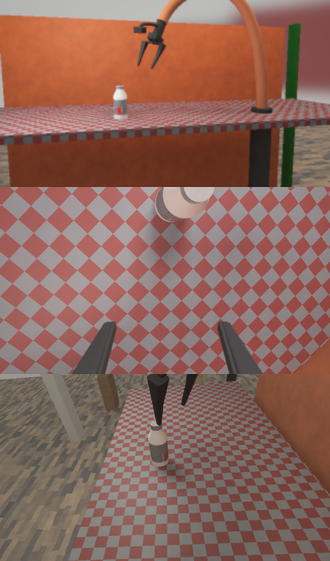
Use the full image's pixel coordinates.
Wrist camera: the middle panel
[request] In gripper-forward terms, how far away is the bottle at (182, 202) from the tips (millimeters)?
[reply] 126
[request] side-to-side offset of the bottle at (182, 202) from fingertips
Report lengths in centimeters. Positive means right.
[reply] 1.5
